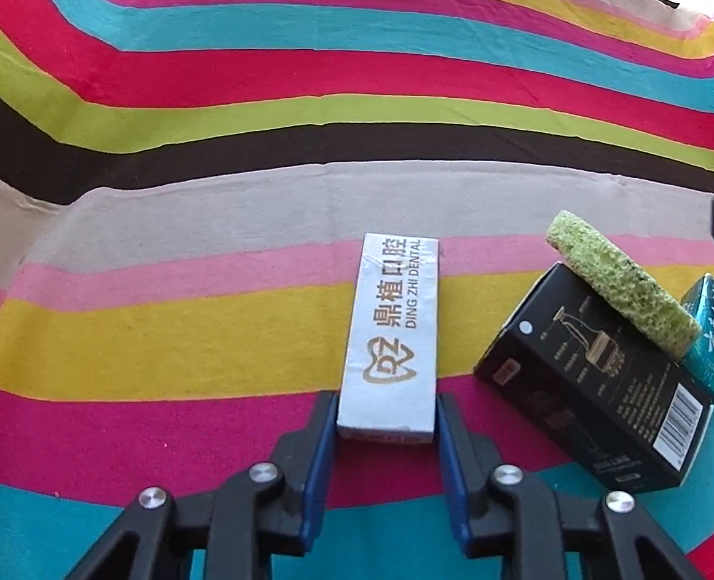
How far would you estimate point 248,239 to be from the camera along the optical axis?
6.71 inches

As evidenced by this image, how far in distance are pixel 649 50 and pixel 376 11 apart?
378 mm

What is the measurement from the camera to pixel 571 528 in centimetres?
5.7

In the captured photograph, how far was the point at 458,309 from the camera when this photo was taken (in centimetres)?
15.1

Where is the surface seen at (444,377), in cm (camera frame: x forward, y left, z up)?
(13.4, -3.2, -3.2)

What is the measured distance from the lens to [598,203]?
0.195 m

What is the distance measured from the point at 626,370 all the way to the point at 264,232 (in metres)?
0.158

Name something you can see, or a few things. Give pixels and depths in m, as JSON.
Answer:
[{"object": "striped cloth", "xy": [321, 104], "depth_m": 0.241}, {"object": "round green sponge", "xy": [619, 286], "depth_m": 0.098}, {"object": "black box", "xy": [597, 388], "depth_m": 0.092}, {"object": "white dental box", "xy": [390, 344], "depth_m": 0.124}, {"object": "teal box", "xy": [710, 333], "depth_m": 0.114}]

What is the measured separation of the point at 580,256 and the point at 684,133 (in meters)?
0.381

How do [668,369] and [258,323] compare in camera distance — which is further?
[258,323]

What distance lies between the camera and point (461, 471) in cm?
7.7

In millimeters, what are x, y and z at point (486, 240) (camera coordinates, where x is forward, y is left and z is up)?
(173, -61, 24)

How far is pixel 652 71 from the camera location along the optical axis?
0.310 meters

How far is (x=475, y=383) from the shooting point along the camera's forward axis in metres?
0.133

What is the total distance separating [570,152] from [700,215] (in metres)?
0.128

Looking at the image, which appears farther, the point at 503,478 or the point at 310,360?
the point at 310,360

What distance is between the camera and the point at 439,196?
0.189 m

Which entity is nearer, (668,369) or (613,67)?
(668,369)
